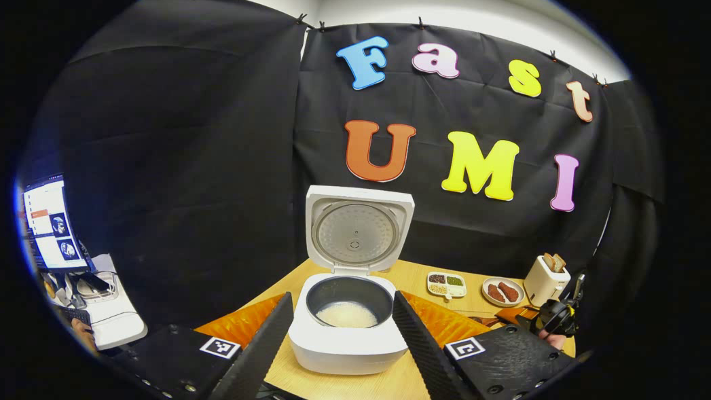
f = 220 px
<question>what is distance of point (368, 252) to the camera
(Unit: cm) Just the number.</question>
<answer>49.2</answer>
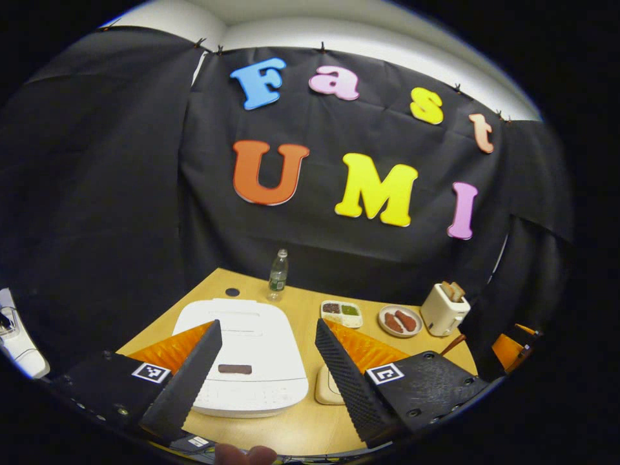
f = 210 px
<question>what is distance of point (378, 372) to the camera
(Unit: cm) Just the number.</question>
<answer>7.0</answer>
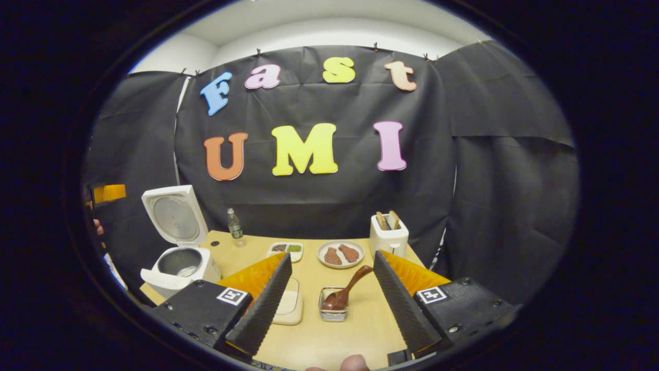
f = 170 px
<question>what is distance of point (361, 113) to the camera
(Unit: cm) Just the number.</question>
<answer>84.7</answer>
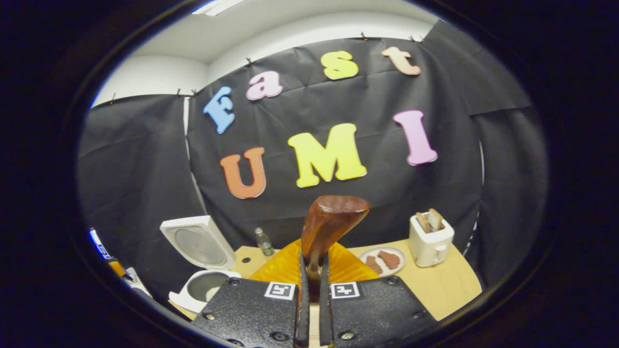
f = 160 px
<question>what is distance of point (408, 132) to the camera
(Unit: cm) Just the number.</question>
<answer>65.1</answer>
